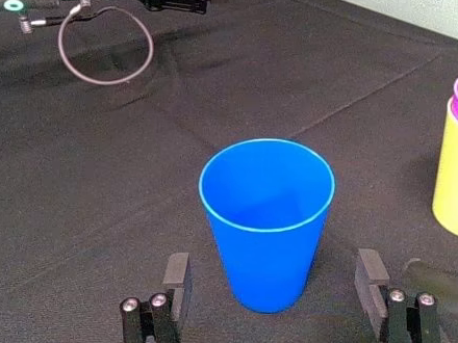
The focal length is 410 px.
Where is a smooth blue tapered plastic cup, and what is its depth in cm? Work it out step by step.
Position in the image: (268, 189)
Edges: (233, 292), (281, 139)
Apparent size = √((281 − 233)² + (292 − 139)²) = 160 px
Physical size ≈ 8.8 cm
Depth = focal length × physical size ÷ apparent size = 410 × 8.8 ÷ 160 = 22.6 cm
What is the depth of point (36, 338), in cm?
22.0
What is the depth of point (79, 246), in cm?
26.8
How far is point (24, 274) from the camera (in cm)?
25.2
